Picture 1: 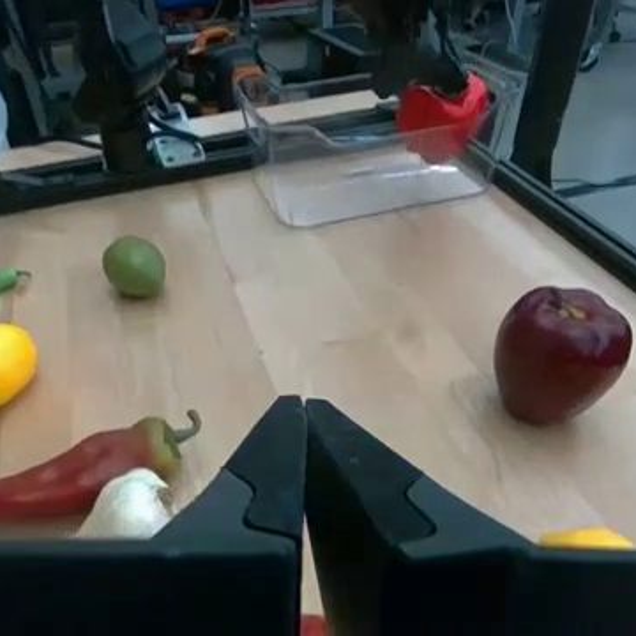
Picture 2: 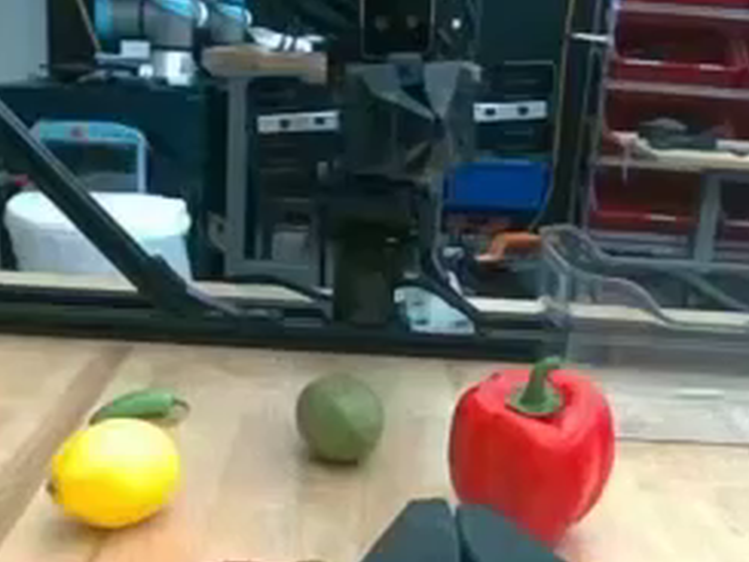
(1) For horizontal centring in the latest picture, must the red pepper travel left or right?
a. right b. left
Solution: b. left
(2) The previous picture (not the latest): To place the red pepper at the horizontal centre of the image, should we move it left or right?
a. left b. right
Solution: b. right
